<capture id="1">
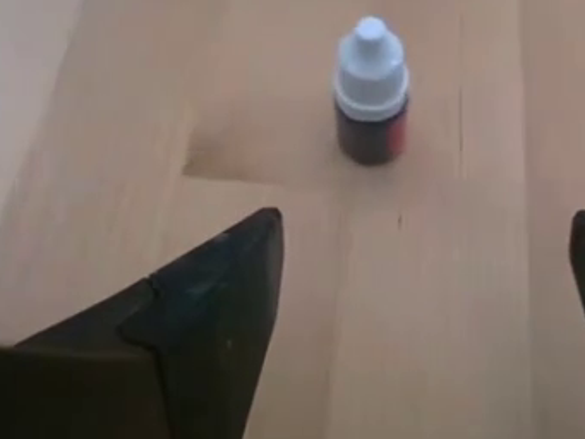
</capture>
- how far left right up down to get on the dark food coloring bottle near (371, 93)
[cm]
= 1.1 to the left, 2.6 up
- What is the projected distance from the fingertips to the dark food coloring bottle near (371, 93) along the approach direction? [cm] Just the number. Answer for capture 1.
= 2.4
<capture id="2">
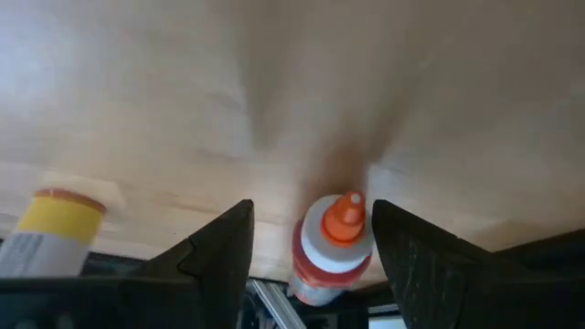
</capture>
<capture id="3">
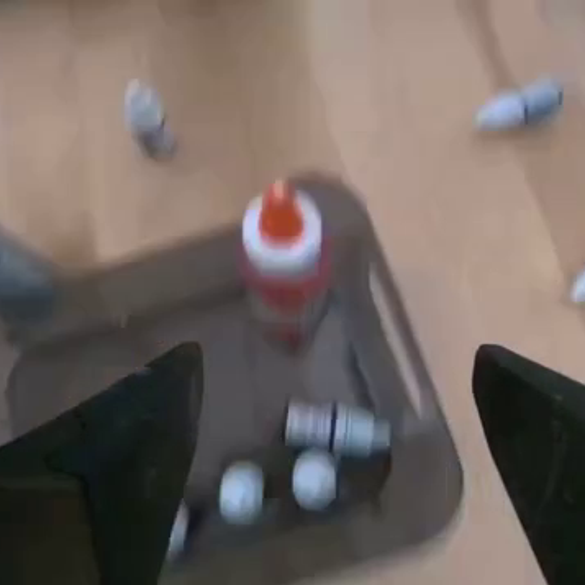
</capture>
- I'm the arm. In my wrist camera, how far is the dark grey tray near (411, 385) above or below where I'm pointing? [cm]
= 7.8 down
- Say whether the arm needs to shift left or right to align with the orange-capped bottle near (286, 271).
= left
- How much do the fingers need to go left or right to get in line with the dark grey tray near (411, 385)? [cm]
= 5.0 to the right
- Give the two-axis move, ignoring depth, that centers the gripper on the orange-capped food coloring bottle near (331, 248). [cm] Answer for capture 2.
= 0.3 to the right, 0.8 down
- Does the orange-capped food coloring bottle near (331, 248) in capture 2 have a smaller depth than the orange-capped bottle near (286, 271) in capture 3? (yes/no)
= Yes
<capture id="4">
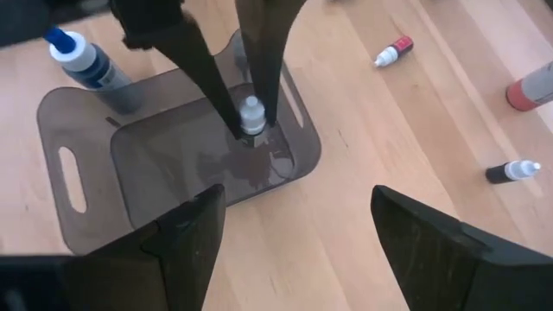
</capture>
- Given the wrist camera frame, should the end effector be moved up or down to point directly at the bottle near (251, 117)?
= up
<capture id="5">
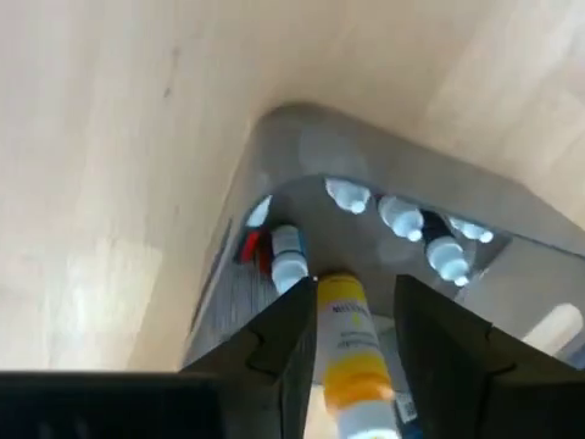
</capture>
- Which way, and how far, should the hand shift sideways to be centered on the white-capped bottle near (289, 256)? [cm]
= 2.6 to the left
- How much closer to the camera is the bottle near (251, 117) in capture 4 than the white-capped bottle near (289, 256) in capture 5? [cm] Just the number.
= 2.8
